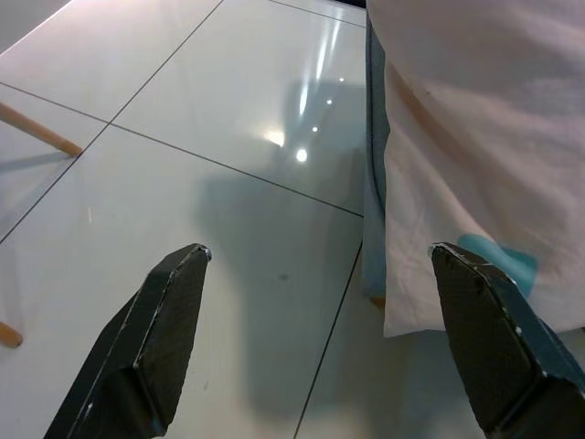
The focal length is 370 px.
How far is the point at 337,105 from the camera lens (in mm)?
870

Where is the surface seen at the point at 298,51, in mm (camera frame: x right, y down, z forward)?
(3, -413, 953)

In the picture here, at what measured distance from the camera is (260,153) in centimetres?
82.1

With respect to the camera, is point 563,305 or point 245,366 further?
point 245,366

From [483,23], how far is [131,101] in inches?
33.00

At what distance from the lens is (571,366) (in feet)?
0.215

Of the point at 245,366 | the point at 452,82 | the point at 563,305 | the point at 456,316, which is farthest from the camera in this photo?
the point at 245,366

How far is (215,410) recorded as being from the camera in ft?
1.815

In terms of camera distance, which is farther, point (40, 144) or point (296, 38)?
point (296, 38)

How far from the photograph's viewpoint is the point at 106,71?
0.926 meters

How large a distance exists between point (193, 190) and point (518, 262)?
648 millimetres

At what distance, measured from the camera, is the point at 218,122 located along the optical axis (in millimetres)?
856

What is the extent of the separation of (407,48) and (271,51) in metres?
0.769

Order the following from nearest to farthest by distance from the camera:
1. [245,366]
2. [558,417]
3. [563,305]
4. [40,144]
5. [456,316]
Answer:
1. [558,417]
2. [456,316]
3. [563,305]
4. [245,366]
5. [40,144]

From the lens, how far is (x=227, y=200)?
2.469ft

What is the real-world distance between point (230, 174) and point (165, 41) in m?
0.495

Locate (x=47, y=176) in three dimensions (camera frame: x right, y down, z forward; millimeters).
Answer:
(-508, -71, 746)

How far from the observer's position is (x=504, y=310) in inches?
2.93

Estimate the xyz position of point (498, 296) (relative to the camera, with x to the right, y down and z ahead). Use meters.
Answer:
(0.042, 0.018, 0.077)

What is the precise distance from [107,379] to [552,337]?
0.083m

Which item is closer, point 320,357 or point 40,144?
point 320,357

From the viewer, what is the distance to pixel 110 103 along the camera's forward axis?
86.8 centimetres

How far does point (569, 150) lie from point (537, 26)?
7.2 cm
